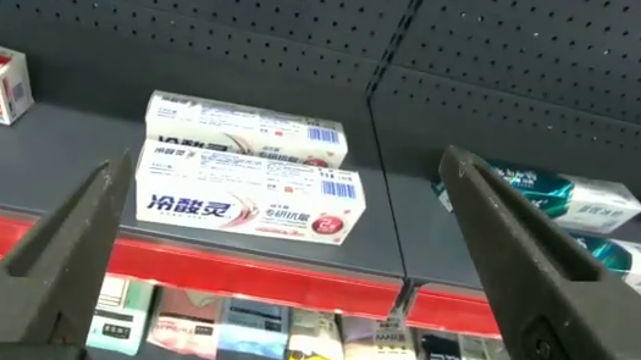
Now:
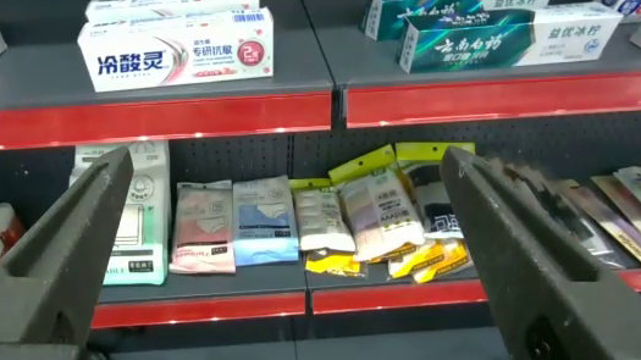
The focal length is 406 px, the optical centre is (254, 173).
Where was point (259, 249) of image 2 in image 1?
[245, 338]
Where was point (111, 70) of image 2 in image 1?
[164, 207]
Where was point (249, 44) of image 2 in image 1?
[330, 218]
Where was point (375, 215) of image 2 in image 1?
[370, 330]
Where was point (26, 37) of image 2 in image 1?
[58, 92]
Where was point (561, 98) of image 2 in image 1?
hidden
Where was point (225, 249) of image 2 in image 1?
[210, 331]
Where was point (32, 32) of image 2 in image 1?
[65, 81]
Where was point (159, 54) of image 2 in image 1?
[225, 206]
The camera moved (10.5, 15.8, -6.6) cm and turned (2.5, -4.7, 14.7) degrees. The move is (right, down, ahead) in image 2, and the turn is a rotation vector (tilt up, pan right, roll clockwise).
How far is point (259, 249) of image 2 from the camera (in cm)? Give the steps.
In image 1: (245, 338)
Lens distortion: small
Corrected for the turn = (245, 338) rotated by (-2.5, 4.7, -14.7) degrees = (324, 352)
Parallax in y = 352 - 249 = 103 px
Pixels from centre = 352 - 173 = 179 px
Depth = (focal length · move down - pixels from centre · move ahead) / parallax = (406 · 15.8 - 179 · (-6.6)) / 103 = (6414.8 - (-1181.4)) / 103 = 7596.2 / 103 = 73.7 cm
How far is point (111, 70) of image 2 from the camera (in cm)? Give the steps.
In image 1: (164, 207)
Lens distortion: small
Corrected for the turn = (164, 207) rotated by (-2.5, 4.7, -14.7) degrees = (211, 242)
Parallax in y = 242 - 70 = 172 px
Pixels from centre = 242 - 173 = 69 px
Depth = (focal length · move down - pixels from centre · move ahead) / parallax = (406 · 15.8 - 69 · (-6.6)) / 172 = (6414.8 - (-455.4)) / 172 = 6870.2 / 172 = 39.9 cm
